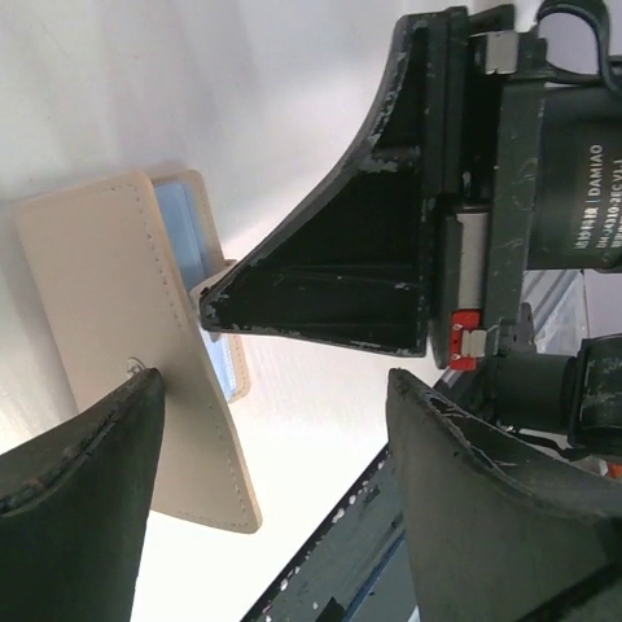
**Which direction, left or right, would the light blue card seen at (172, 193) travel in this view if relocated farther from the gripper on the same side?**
left

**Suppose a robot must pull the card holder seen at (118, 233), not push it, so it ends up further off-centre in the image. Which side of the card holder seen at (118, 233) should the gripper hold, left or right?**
left

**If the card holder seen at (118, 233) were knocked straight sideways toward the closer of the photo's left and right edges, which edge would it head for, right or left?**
left

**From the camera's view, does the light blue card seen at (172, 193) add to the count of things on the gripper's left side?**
yes

